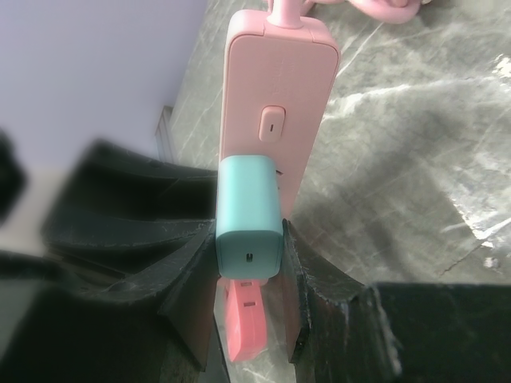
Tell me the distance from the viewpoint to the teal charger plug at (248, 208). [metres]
about 0.126 metres
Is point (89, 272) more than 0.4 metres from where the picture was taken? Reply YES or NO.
NO
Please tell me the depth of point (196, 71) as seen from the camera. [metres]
about 0.494 metres
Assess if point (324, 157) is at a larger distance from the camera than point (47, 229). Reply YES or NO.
YES
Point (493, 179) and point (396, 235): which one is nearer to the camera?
point (493, 179)
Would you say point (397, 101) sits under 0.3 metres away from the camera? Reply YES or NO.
YES
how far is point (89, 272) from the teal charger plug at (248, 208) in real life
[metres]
about 0.121 metres
